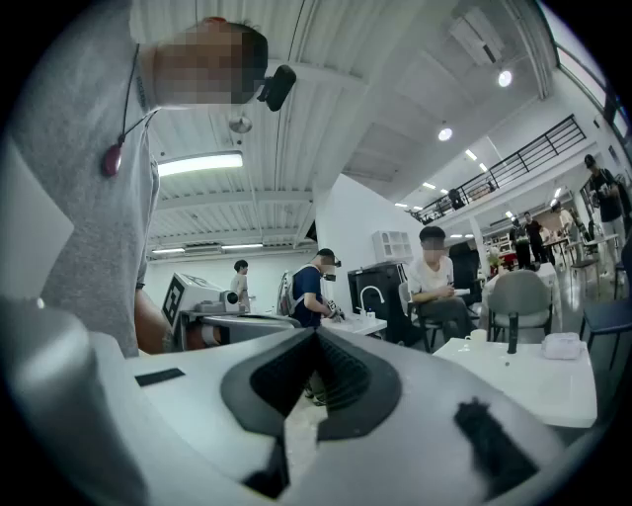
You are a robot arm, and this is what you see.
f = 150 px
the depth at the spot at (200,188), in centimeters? 188.4 centimeters
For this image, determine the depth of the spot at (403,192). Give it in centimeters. 659.9 centimeters
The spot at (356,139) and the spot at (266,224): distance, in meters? 2.966 meters
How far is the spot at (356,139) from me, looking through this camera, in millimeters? 1339 millimeters
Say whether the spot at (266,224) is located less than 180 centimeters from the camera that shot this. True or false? false
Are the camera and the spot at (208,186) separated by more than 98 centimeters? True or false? true
